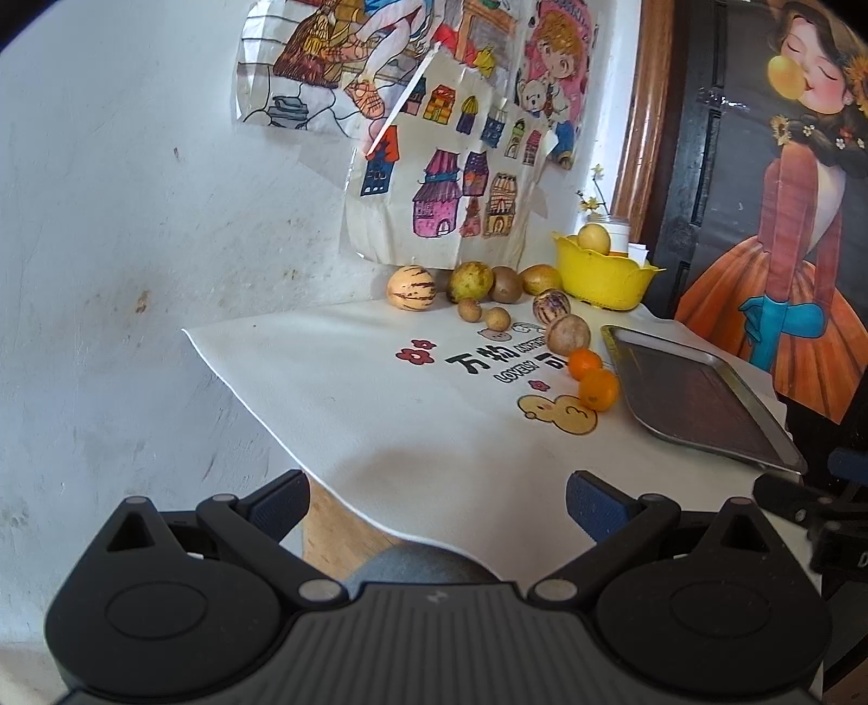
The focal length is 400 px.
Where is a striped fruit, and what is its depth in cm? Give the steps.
Pixel: (411, 289)
Edge pixels: (387, 287), (435, 287)
Apparent span = 435 - 387 = 48 px
Actual span: about 5.2 cm
Depth = focal length * actual span / apparent span = 400 * 5.2 / 48 = 43.3 cm
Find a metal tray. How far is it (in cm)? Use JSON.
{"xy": [682, 392], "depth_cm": 38.3}
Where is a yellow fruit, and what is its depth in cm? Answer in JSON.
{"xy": [595, 238], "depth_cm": 58.5}
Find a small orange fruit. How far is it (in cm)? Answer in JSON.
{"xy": [598, 388], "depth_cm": 30.1}
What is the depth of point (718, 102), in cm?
64.5
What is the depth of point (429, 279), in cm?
42.8
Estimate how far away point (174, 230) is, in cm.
25.6
